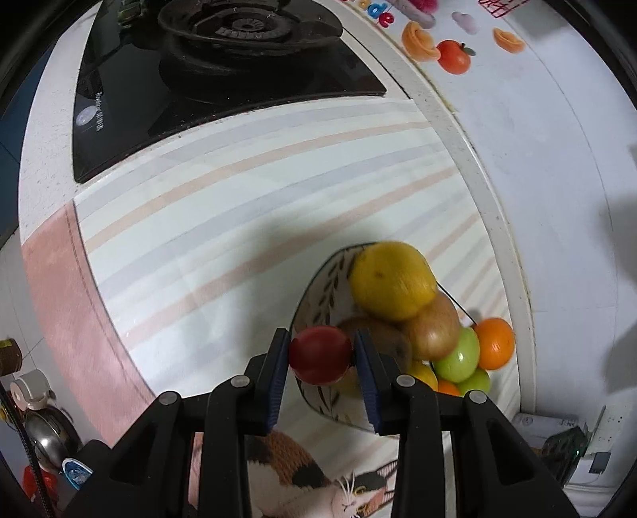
The small red fruit at [321, 355] is at a depth of 10.7 centimeters.
Between point [234, 167] and point [525, 229], the one that comes first in depth is point [234, 167].
Point [303, 283] lies at roughly 20.4 centimeters from the camera.
Point [357, 440] is at a depth of 20.5 centimeters.
Between point [115, 313] and point [485, 133], the greater distance from the camera belongs to point [485, 133].
The estimated distance from point [390, 472] to the small red fruit at [321, 355] is 25.4 centimeters.
